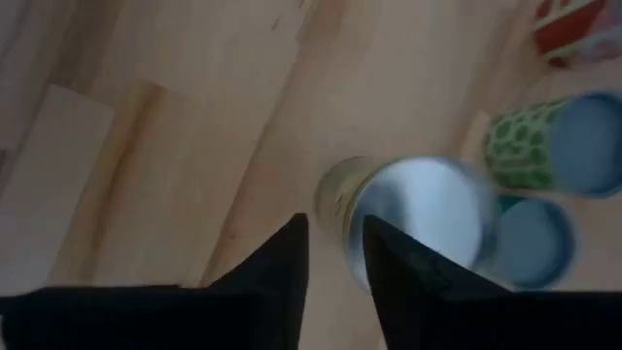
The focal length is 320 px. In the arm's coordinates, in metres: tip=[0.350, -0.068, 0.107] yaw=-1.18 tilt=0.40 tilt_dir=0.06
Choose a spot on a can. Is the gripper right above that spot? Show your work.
Can: at (424, 193)
Where the gripper would land: (306, 210)
Offset right in the image ≈ 0.039 m
Offset up in the image ≈ 0.013 m
Image right, in the arm's axes = (cos(yaw), sin(yaw)) = (cos(-1.18), sin(-1.18)) = (0.381, -0.925)
Image up, in the arm's axes = (-sin(yaw), cos(yaw)) = (0.925, 0.381)
Move = offset right × image right + offset up × image up = 0.039 × (0.381, -0.925) + 0.013 × (0.925, 0.381) = (0.027, -0.031) m
Target = tip + move = (0.350, -0.068) + (0.027, -0.031) = (0.377, -0.099) m
Length of the move = √(0.027² + (-0.031)²) = 0.041 m
Lined up (within 0.02 m)? 0.041 ≥ 0.02, so no
